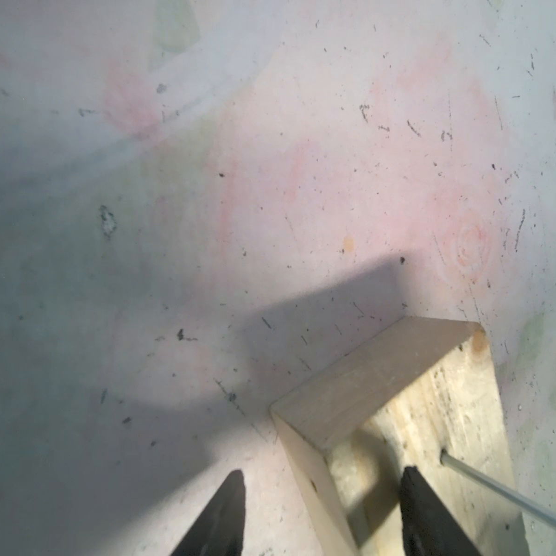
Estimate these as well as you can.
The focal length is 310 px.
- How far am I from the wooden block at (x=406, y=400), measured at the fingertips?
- 3.4 centimetres
